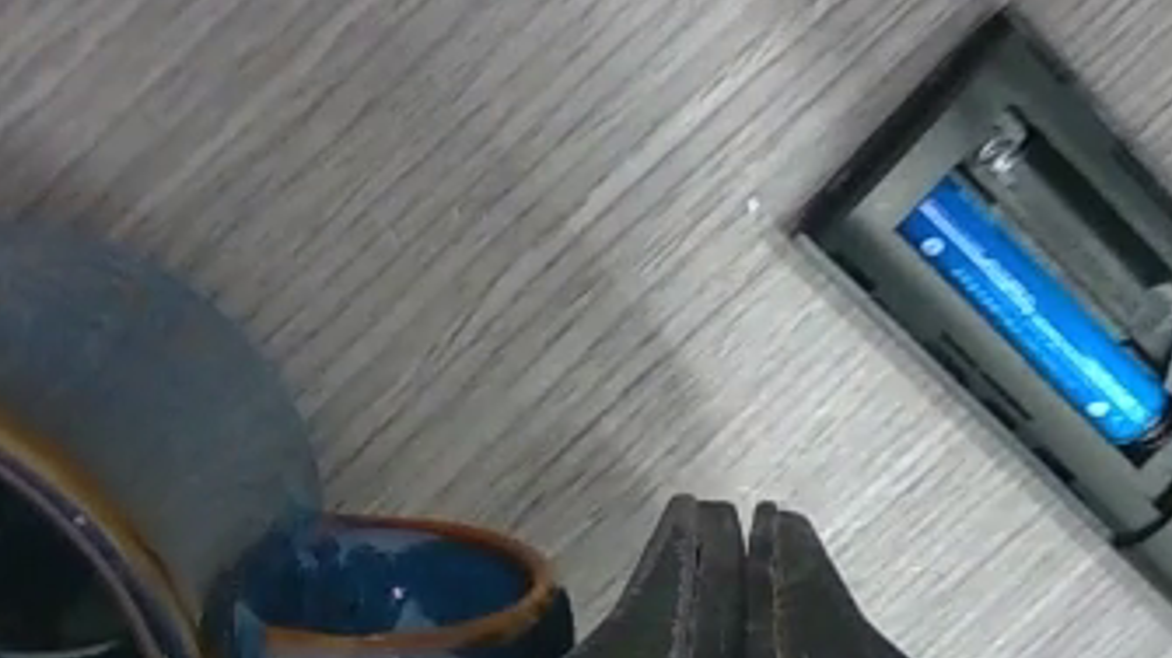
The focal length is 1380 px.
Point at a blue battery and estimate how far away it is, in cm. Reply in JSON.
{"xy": [1086, 362], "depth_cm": 17.4}
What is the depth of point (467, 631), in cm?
10.9
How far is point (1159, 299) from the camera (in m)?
0.177
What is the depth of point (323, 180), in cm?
16.2
